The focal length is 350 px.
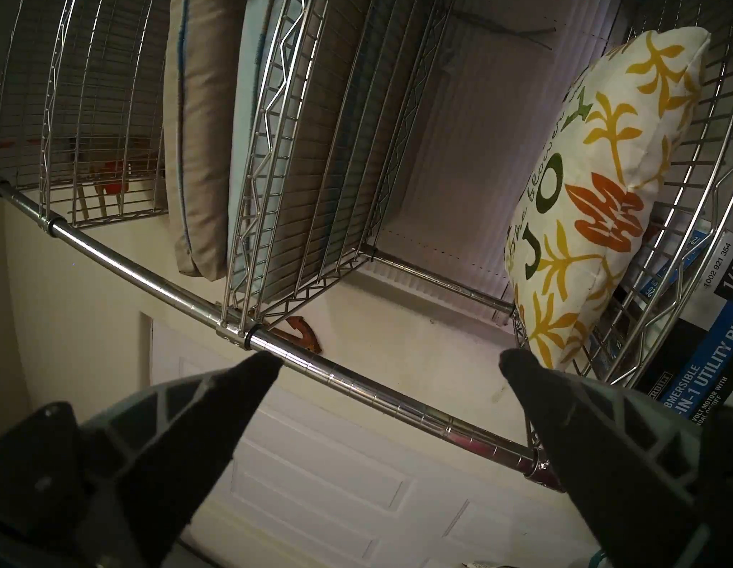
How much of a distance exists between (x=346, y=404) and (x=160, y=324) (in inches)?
28.74

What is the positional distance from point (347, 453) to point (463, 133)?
1015 mm

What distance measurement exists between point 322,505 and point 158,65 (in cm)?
146.3

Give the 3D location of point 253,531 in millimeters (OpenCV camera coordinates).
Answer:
(-506, 1090, 1439)

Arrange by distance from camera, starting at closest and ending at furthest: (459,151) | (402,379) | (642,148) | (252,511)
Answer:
(642,148), (459,151), (402,379), (252,511)

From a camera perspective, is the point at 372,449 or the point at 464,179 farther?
the point at 372,449

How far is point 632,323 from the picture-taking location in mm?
284

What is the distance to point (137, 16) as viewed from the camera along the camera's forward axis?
24.82 inches

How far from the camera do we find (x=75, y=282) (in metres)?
1.311

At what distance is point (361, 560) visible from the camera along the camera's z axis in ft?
4.205

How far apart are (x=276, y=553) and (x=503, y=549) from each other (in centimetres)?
97.5

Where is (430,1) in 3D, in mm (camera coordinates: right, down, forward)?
(107, -492, 539)

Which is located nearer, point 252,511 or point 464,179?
point 464,179

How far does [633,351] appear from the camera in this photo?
0.844 feet

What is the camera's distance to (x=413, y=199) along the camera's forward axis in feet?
2.843

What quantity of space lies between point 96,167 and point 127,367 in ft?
2.976

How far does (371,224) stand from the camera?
0.751 m

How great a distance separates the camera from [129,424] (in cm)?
7.0

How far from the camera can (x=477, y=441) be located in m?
0.328

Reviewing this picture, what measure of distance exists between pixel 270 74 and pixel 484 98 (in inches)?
24.36

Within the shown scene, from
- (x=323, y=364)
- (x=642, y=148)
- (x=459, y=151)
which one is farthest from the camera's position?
(x=459, y=151)

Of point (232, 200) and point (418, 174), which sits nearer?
point (232, 200)

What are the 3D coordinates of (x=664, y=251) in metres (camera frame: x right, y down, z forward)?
(0.274, -0.029, 0.279)
